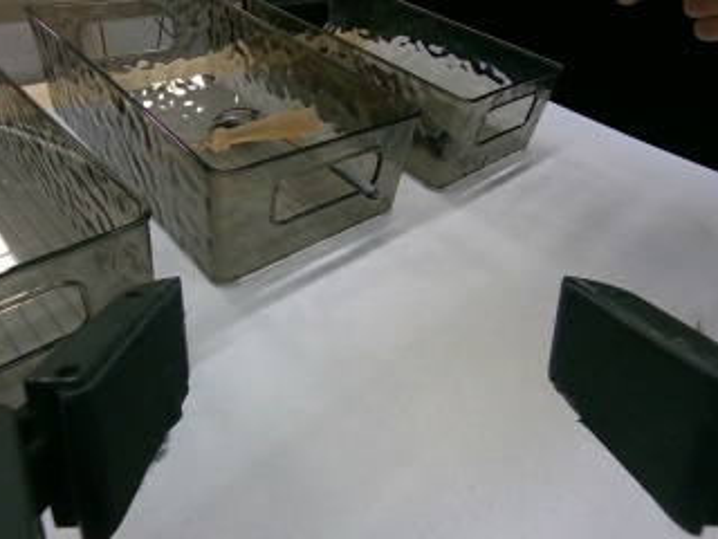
The distance from the camera to the white table at column 440, row 371 is 26 centimeters.
Of the two, point column 57, row 243 and the pale wooden spoon at column 263, row 126, the farther is the pale wooden spoon at column 263, row 126.
Point column 360, row 391 is at a depth of 24 centimeters.
The distance from the pale wooden spoon at column 263, row 126 to the white table at column 440, row 371 is 21 centimeters.
The direct distance between point column 508, row 461 and point column 57, row 243 works out to 27 centimeters.
Of point column 575, row 198 and point column 571, row 495, the one farther from the camera is point column 575, row 198.
Taking depth into account, point column 306, row 492 and point column 360, row 391 are 6 centimeters apart.
